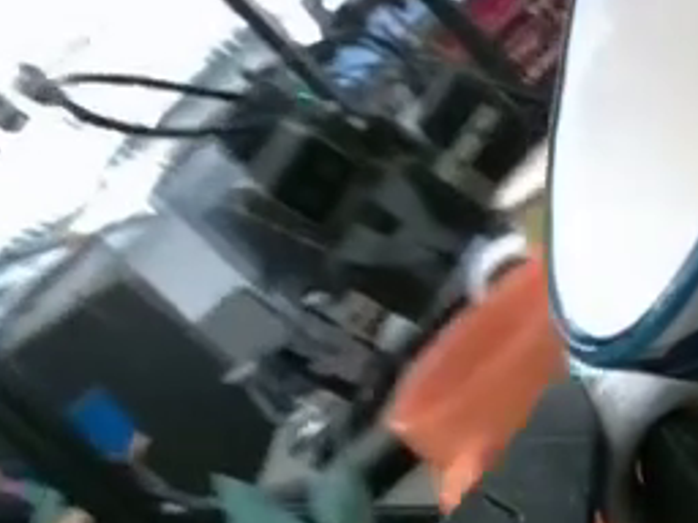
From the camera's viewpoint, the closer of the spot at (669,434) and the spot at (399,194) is the spot at (669,434).
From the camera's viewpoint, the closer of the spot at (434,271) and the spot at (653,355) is the spot at (653,355).
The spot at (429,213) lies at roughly 18.6 inches from the camera.
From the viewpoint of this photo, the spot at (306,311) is 20.2 inches away.
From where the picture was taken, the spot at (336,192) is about 19.8 inches away.
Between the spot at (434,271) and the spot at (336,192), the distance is 2.9 inches.
